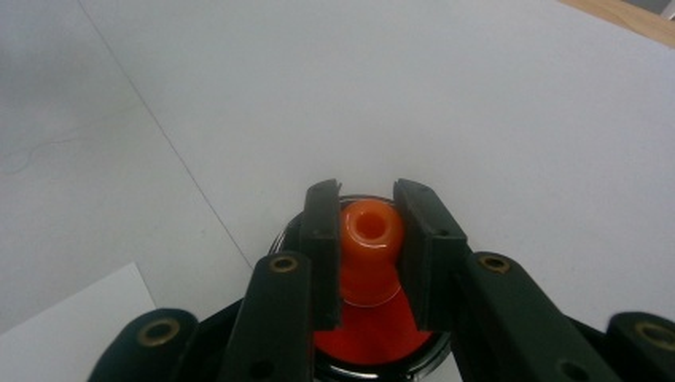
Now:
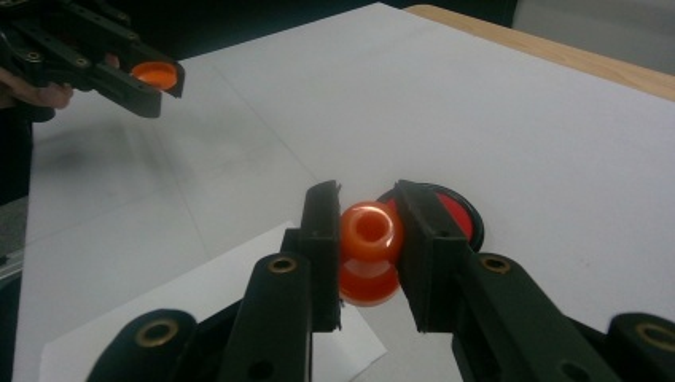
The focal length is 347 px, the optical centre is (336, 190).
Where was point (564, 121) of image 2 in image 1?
[568, 86]
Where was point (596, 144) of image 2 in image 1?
[613, 123]
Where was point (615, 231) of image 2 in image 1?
[658, 279]
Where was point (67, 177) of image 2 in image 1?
out of view
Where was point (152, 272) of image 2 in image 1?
out of view
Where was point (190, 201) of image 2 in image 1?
out of view
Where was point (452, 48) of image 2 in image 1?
out of view
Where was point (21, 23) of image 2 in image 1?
out of view
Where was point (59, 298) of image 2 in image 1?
out of view
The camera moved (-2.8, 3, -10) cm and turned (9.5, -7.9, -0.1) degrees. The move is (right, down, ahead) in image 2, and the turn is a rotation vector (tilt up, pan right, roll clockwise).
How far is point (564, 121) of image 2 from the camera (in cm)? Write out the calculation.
Match in image 1: (568, 86)
Lens distortion: small
Corrected for the turn = (568, 86) rotated by (-9.5, 7.9, 0.1) degrees = (634, 139)
Shift in x = 634 - 564 = 70 px
Pixels from centre = 634 - 336 = 298 px
Depth = (focal length * move right - pixels from centre * move ahead) / shift = (347 * (-2.8) - 298 * (-10)) / 70 = (-971.6 - (-2980)) / 70 = 2008.4 / 70 = 28.7 cm
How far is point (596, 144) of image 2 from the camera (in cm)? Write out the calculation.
Match in image 1: (613, 123)
Lens distortion: small
Corrected for the turn = (613, 123) rotated by (-9.5, 7.9, 0.1) degrees = (695, 177)
Shift in x = 695 - 596 = 99 px
Pixels from centre = 695 - 336 = 359 px
Depth = (focal length * move right - pixels from centre * move ahead) / shift = (347 * (-2.8) - 359 * (-10)) / 99 = (-971.6 - (-3590)) / 99 = 2618.4 / 99 = 26.4 cm
